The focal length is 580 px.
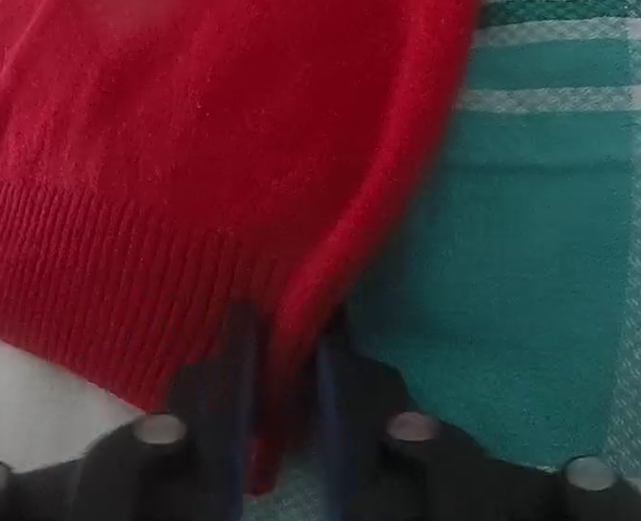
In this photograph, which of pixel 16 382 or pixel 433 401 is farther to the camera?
pixel 16 382

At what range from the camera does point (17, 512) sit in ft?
0.210

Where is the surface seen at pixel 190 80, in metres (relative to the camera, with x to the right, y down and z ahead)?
(-0.033, -0.045, 0.138)

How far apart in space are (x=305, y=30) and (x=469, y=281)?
0.071m

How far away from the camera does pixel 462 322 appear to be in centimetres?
10.5

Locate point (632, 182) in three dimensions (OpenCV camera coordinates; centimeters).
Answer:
(5.8, -1.2, 9.6)

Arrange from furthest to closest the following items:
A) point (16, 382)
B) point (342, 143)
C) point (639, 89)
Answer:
point (16, 382) → point (342, 143) → point (639, 89)

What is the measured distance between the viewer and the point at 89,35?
0.167 metres

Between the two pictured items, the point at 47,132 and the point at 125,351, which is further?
the point at 47,132

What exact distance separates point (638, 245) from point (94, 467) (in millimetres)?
95

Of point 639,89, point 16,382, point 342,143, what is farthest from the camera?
point 16,382

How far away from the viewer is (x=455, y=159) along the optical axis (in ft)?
0.368

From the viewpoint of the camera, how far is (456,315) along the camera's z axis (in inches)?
4.17

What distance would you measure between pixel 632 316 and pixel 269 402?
68 mm

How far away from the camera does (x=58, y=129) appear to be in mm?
153

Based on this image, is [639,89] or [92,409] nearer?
[639,89]

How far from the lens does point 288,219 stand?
0.388 ft

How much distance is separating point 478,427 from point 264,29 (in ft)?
0.339

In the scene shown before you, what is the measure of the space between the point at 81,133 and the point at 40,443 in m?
0.086

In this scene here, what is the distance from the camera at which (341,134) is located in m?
0.120

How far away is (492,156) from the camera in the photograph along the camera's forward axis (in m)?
0.109

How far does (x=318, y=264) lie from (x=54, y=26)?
0.467 ft

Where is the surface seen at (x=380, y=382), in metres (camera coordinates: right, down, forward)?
(0.010, 0.020, 0.092)
